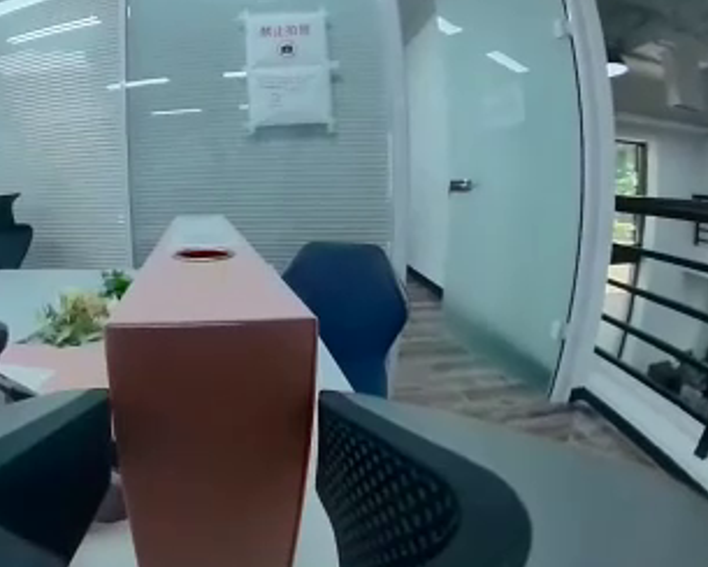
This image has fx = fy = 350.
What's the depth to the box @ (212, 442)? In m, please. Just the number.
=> 0.086
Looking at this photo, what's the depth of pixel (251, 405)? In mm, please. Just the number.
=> 89
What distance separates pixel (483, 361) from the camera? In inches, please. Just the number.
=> 88.5
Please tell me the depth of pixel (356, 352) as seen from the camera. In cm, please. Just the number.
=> 123.4
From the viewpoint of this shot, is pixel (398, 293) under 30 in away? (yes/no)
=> no
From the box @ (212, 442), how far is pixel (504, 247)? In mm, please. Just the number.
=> 2208
